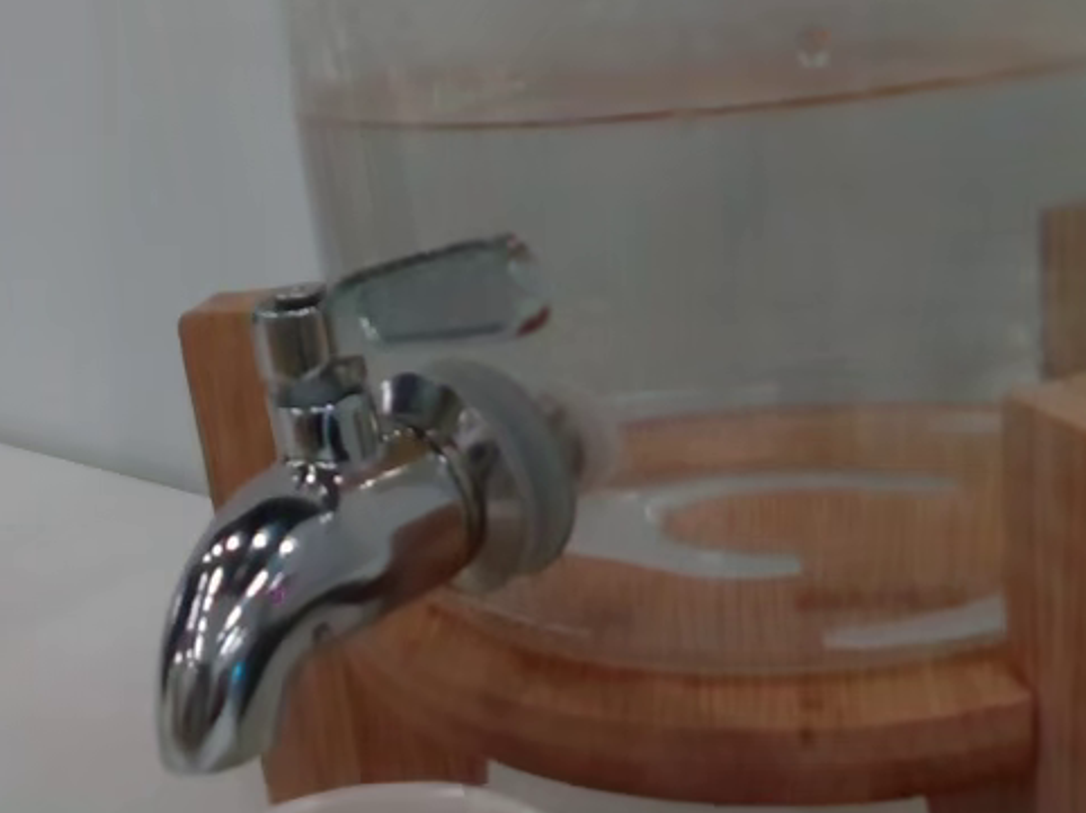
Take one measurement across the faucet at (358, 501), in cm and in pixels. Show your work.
Physical size ~ 5.3 cm
Opposite edges: (197, 543), (579, 444)
Size in the image = sqrt((579 - 197)**2 + (543 - 444)**2) = 395 px
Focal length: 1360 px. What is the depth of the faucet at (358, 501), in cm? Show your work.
Depth = focal length * physical size / size in the image = 1360 * 5.3 / 395 = 18.2 cm
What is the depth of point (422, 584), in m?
0.18
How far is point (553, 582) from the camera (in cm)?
20.4
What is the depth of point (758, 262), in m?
0.18
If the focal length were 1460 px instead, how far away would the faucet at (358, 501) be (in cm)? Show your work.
Depth = focal length * physical size / size in the image = 1460 * 5.3 / 395 = 19.6 cm
